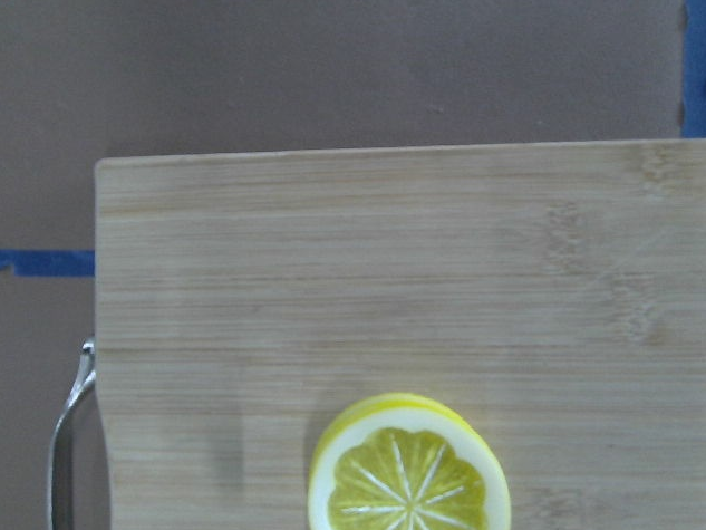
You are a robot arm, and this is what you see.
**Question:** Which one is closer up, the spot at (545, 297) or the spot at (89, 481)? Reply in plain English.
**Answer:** That's the spot at (545, 297).

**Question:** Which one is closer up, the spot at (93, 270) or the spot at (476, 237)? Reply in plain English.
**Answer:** That's the spot at (476, 237).

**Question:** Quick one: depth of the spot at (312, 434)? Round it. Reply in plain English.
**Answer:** Maybe 0.18 m.

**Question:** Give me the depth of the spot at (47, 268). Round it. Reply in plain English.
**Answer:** Looks like 0.20 m.

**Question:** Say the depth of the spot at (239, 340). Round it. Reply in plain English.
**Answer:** It's 0.18 m away.

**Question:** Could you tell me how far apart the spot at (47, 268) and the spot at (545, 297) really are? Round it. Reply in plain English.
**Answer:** It comes to 0.18 m.

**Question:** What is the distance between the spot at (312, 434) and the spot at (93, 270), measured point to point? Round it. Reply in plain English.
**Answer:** I'd say 0.11 m.

